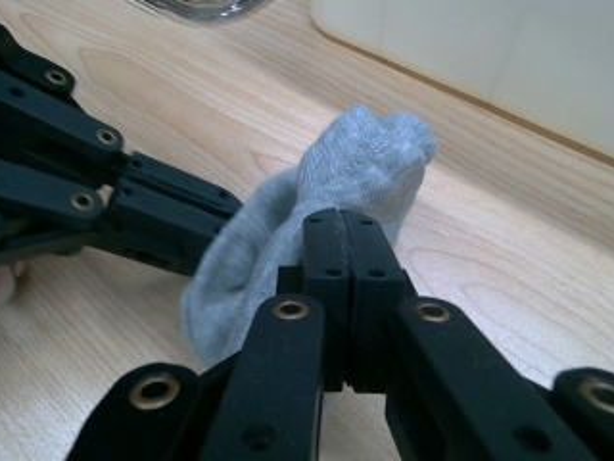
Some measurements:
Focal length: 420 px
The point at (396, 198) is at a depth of 9.9 cm.
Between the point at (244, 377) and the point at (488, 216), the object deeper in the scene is the point at (488, 216).
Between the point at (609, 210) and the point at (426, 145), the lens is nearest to the point at (426, 145).
